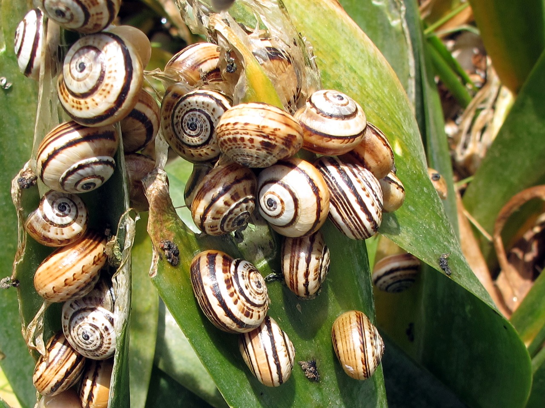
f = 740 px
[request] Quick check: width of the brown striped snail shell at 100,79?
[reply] 1.8 centimetres
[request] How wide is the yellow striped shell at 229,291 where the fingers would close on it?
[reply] 1.8 centimetres
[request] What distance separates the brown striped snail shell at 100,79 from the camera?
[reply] 13.5 centimetres
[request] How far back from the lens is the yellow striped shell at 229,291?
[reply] 14.4 centimetres
